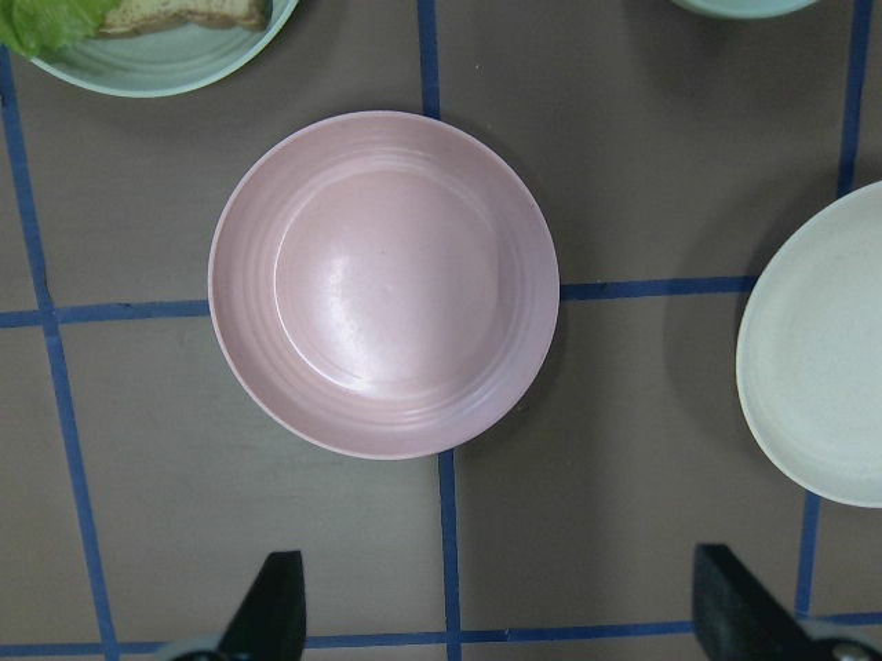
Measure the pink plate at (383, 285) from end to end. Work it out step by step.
Actual span ≈ 20.6 cm
Opposite edges: (208, 285), (558, 285)
Apparent span = 558 − 208 = 350 px
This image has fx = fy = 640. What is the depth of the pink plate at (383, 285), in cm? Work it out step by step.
Depth = focal length × actual span / apparent span = 640 × 20.6 / 350 = 37.7 cm
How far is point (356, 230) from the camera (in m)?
0.372
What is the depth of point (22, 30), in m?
0.336
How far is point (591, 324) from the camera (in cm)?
38.5
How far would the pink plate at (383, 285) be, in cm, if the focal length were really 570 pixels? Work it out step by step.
Depth = focal length × actual span / apparent span = 570 × 20.6 / 350 = 33.5 cm
